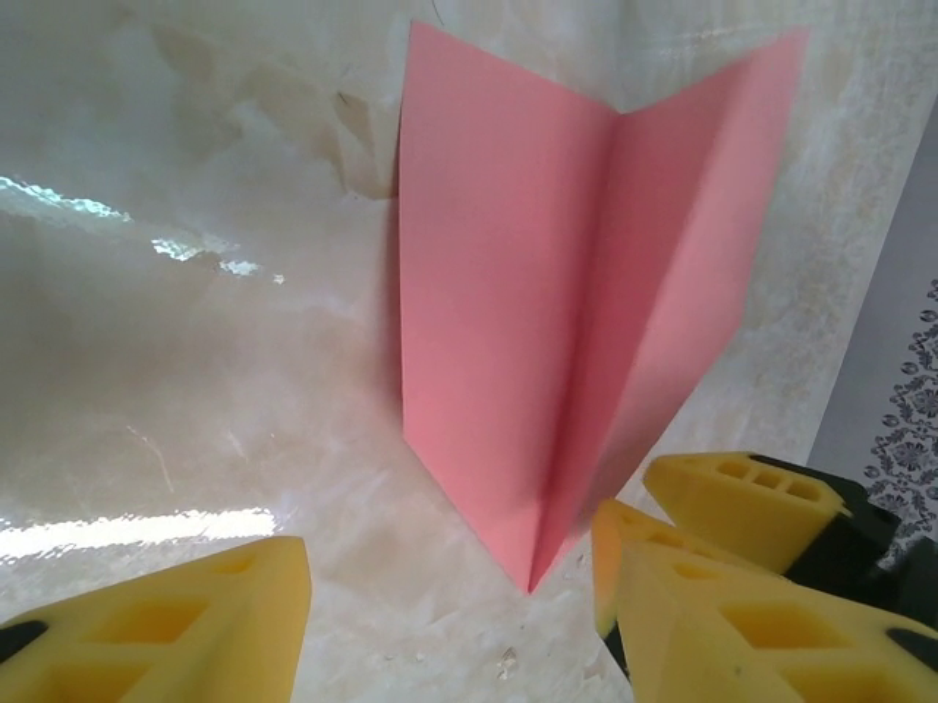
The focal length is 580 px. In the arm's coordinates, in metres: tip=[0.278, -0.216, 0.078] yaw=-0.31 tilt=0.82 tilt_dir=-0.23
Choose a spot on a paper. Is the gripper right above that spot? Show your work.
Paper: pixel (513, 337)
Where the gripper would land: (262, 428)
Error right in the image ≈ 0.087 m
Error up in the image ≈ 0.001 m
Image right, in the arm's axes = (cos(yaw), sin(yaw)) = (cos(-0.31), sin(-0.31)) = (0.952, -0.305)
Image up, in the arm's axes = (-sin(yaw), cos(yaw)) = (0.305, 0.952)
Move = error right · image right + error up · image up = 0.087 · (0.952, -0.305) + 0.001 · (0.305, 0.952) = (0.083, -0.026) m
New position = tip + move = (0.278, -0.216) + (0.083, -0.026) = (0.361, -0.242) m
Distance to move = √(0.083² + (-0.026)²) = 0.087 m
Lined up (within 0.02 m)? 0.087 ≥ 0.02, so no
